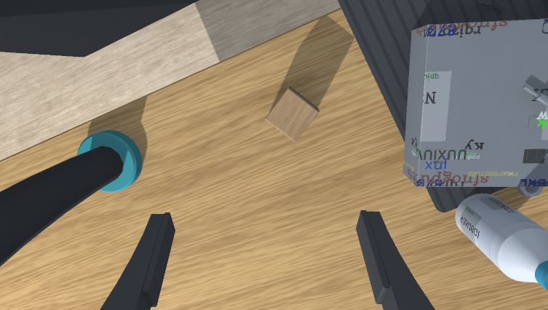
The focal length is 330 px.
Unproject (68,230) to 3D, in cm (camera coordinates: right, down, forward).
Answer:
(-33.0, 12.0, 51.6)

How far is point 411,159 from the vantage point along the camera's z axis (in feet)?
1.346

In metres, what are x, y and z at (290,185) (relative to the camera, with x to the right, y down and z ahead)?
(0.024, 0.044, 0.466)

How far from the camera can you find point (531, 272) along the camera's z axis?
0.333 metres

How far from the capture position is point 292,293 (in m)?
0.510

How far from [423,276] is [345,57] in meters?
0.334

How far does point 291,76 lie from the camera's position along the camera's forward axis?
0.428 m

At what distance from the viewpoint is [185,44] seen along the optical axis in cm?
123.1

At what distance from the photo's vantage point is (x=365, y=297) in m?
0.501

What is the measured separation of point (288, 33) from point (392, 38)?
13.0cm

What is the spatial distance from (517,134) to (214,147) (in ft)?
1.207

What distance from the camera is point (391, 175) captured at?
0.450 meters

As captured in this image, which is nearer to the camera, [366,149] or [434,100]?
[434,100]

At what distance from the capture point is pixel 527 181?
0.380 meters

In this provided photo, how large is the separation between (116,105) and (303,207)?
44.11 inches

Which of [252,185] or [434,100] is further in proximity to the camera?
[252,185]
